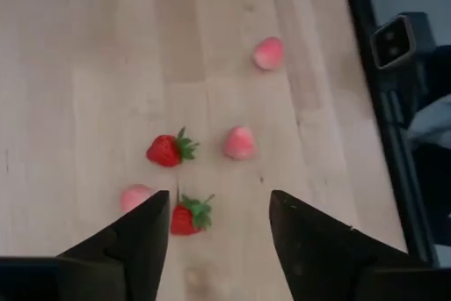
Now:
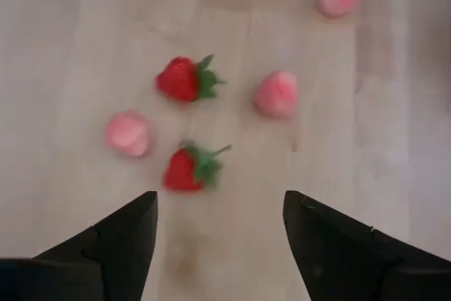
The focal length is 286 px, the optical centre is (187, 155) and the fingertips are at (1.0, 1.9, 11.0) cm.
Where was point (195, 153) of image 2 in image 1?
[189, 204]
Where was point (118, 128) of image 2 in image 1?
[129, 199]
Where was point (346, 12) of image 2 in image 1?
[278, 65]
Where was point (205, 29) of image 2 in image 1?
[174, 102]
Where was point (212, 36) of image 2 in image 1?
[180, 106]
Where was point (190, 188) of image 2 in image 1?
[192, 232]
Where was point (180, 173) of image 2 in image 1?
[182, 222]
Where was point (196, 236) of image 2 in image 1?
[204, 266]
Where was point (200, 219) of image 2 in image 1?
[204, 252]
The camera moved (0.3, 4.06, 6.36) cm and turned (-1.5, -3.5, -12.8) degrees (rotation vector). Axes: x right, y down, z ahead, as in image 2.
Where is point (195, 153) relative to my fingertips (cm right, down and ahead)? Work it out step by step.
Same point in image 1: (189, 204)
Lens distortion: small
Corrected for the turn = (189, 204) rotated by (1.5, 3.5, 12.8) degrees = (196, 198)
Parallax in y = 198 - 153 = 45 px
Pixels from centre = 198 - 155 = 43 px
Depth = (focal length · move down - pixels from centre · move ahead) / parallax = (286 · 4.06 - 43 · 6.36) / 45 = (1161.16 - 273.48) / 45 = 887.68 / 45 = 19.7 cm
Right of the camera = (x - centre x) · depth / focal length = (195 - 187) · 19.7 / 286 = 0.6 cm
Down from the camera = (y - centre y) · depth / focal length = (153 - 155) · 19.7 / 286 = -0.1 cm
Offset = (right, down, depth) - fingertips = (0.6, -0.1, 19.7) - (1.0, 1.9, 11.0) = (-0.4, -2.0, 8.7) cm
Between the fingers? no
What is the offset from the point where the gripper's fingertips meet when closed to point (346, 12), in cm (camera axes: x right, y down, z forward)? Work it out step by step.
Same point in image 1: (278, 65)
Lens distortion: small
Corrected for the turn = (278, 65) rotated by (1.5, 3.5, 12.8) degrees = (318, 80)
Parallax in y = 80 - 12 = 68 px
Pixels from centre = 80 - 155 = -75 px
Depth = (focal length · move down - pixels from centre · move ahead) / parallax = (286 · 4.06 - (-75) · 6.36) / 68 = (1161.16 - (-477)) / 68 = 1638.16 / 68 = 24.1 cm
Right of the camera ≈ 13.6 cm
Down from the camera ≈ -12.2 cm
Offset = (right, down, depth) - fingertips = (13.6, -12.2, 24.1) - (1.0, 1.9, 11.0) = (12.6, -14.1, 13.1) cm
Between the fingers? no
